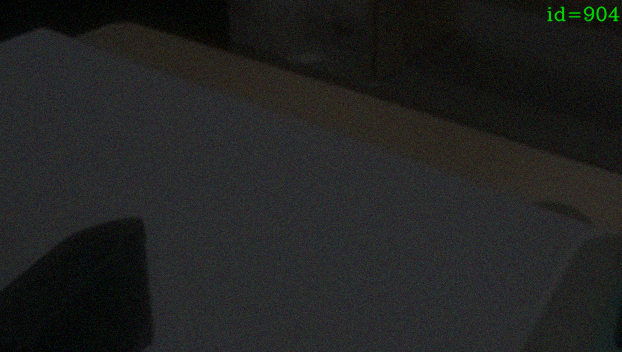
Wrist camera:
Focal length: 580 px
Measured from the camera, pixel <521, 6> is 5 ft away.
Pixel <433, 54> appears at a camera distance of 7 ft.
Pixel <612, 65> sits 7 ft from the camera.
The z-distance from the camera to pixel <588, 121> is 6 ft.
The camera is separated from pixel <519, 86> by 6 ft.
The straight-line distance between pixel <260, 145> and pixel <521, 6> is 4 ft.
